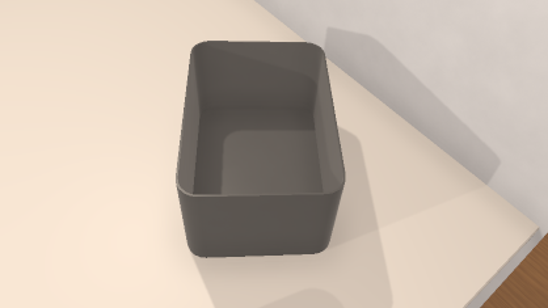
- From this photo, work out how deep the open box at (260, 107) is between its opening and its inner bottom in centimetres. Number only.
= 12.7
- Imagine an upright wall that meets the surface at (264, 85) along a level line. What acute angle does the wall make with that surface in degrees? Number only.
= 0
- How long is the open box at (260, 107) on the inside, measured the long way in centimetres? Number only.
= 24.0
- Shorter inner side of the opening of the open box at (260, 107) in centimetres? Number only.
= 17.1
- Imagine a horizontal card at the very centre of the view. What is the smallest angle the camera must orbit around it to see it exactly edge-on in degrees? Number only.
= 52
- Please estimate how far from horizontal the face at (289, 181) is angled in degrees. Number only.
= 0
